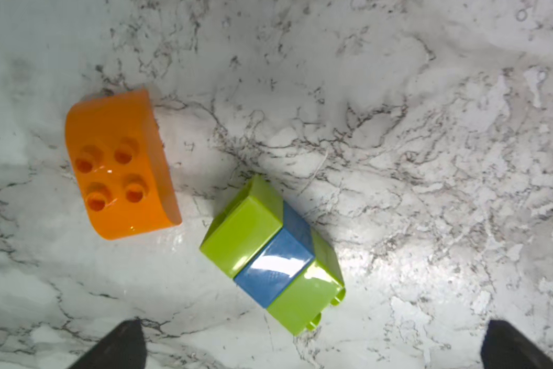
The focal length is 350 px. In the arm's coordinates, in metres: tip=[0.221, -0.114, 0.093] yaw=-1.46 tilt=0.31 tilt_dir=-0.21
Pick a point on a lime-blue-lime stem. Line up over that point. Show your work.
Lime-blue-lime stem: pixel (271, 255)
Going straight down, the gripper lands at: (294, 247)
Offset right in the image ≈ -0.010 m
Offset up in the image ≈ -0.003 m
Image right, in the arm's axes = (cos(yaw), sin(yaw)) = (cos(-1.46), sin(-1.46)) = (0.111, -0.994)
Image up, in the arm's axes = (-sin(yaw), cos(yaw)) = (0.994, 0.111)
Move = offset right * image right + offset up * image up = -0.010 * (0.111, -0.994) + (-0.003) * (0.994, 0.111) = (-0.004, 0.010) m
Target = tip + move = (0.221, -0.114) + (-0.004, 0.010) = (0.217, -0.104) m
Distance to move = sqrt((-0.004)^2 + 0.010^2) = 0.011 m
Lined up to begin with (within 0.02 m)? 0.011 < 0.02, so yes
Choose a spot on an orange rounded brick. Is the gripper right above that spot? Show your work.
Orange rounded brick: pixel (119, 166)
Going straight down, the gripper lands at: (294, 247)
Offset right in the image ≈ -0.073 m
Offset up in the image ≈ 0.030 m
Image right, in the arm's axes = (cos(yaw), sin(yaw)) = (cos(-1.46), sin(-1.46)) = (0.111, -0.994)
Image up, in the arm's axes = (-sin(yaw), cos(yaw)) = (0.994, 0.111)
Move = offset right * image right + offset up * image up = -0.073 * (0.111, -0.994) + 0.030 * (0.994, 0.111) = (0.022, 0.076) m
Target = tip + move = (0.221, -0.114) + (0.022, 0.076) = (0.243, -0.038) m
Distance to move = sqrt(0.022^2 + 0.076^2) = 0.079 m
Lined up (within 0.02 m)? 0.079 >= 0.02, so no
